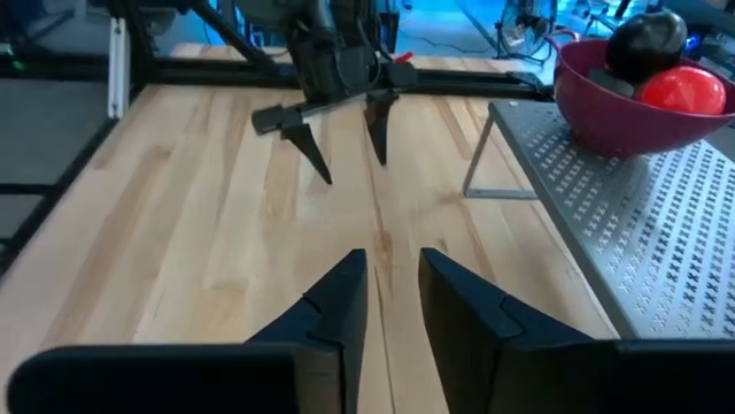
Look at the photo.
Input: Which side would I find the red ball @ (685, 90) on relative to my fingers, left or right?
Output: right
